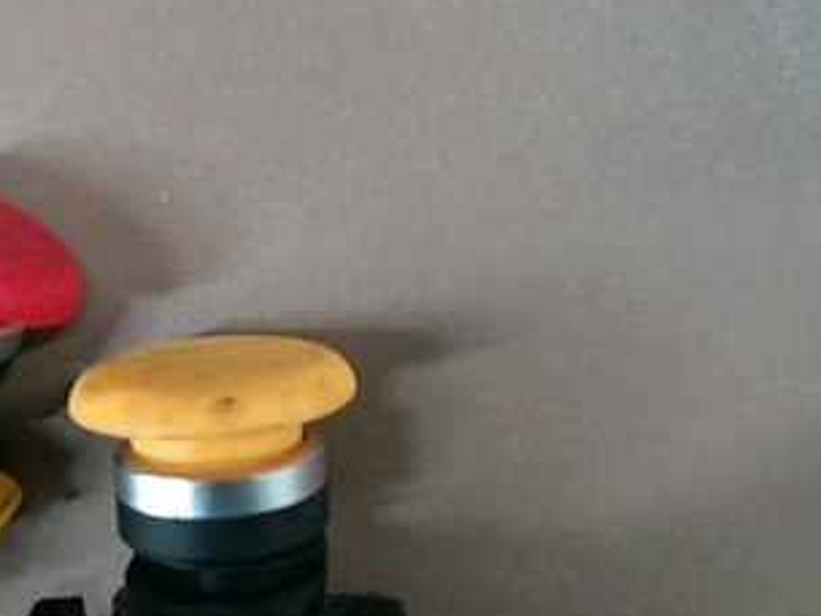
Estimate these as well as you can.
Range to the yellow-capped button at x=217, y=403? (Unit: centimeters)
13.0cm

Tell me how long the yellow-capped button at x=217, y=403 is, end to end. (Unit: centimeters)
3.5cm

